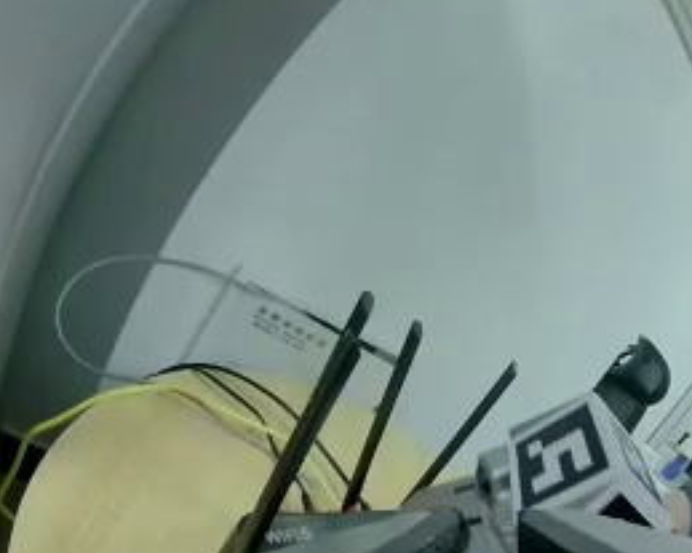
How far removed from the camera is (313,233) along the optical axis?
0.566 m

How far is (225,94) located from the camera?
494 mm

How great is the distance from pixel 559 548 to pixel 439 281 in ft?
1.896

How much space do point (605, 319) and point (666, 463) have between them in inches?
42.56

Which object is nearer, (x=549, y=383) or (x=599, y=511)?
(x=599, y=511)

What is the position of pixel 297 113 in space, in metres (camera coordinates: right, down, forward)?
(-0.065, -0.199, 0.505)

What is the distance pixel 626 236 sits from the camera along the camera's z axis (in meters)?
0.685

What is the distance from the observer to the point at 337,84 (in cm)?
49.9

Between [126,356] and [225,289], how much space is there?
173 millimetres

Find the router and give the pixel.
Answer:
(281, 540)

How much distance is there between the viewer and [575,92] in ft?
1.811

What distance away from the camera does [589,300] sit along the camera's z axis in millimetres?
727

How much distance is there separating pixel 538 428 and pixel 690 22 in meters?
0.859

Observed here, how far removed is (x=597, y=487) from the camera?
0.453ft

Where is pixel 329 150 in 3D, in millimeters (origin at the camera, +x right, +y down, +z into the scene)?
(-25, -160, 529)

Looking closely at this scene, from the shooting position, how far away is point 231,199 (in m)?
0.530

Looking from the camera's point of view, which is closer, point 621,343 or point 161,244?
point 161,244
